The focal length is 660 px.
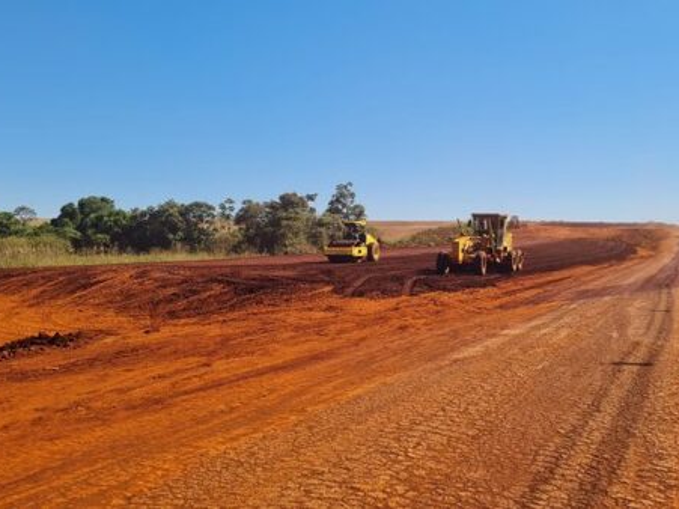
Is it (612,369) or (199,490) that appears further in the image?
(612,369)

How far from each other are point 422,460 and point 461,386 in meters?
2.71

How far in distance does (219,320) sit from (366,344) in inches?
187

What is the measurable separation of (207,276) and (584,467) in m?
18.2

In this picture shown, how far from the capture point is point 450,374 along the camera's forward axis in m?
8.75

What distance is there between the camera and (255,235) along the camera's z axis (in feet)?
154

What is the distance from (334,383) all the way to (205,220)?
123 ft

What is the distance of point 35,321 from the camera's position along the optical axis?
1576 cm

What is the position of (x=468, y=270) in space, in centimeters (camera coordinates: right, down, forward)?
(548, 67, 2750)

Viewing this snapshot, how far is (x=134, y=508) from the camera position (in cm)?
457

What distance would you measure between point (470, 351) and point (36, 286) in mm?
15607

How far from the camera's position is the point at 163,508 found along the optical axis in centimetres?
456

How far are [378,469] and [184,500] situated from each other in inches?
59.4

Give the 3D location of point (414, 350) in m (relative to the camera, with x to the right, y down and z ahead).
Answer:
(1.24, 1.57, 10.76)

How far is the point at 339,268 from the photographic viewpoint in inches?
1095

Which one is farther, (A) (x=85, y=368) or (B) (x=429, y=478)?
(A) (x=85, y=368)

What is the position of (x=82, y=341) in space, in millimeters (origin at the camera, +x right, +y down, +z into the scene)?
(-4671, 1577, 12315)

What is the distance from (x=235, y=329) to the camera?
13478 millimetres

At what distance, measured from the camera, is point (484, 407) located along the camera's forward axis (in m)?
7.09

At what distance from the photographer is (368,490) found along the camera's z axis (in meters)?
4.82

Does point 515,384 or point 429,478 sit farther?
point 515,384

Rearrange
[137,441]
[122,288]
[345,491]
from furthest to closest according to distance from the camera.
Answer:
1. [122,288]
2. [137,441]
3. [345,491]

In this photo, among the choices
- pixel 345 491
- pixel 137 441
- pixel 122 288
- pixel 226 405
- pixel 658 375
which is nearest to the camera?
pixel 345 491
